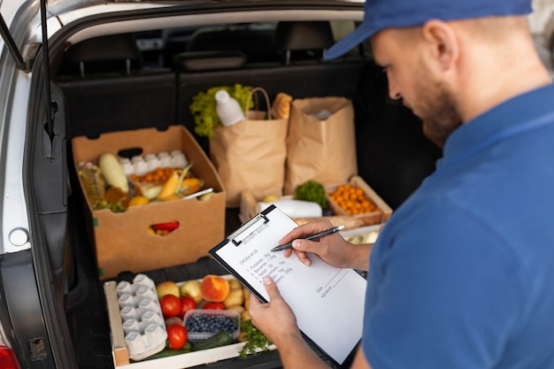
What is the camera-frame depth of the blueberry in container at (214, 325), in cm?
212.1
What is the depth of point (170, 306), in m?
2.156
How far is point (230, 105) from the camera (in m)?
2.738
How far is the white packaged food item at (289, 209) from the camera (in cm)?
278.1
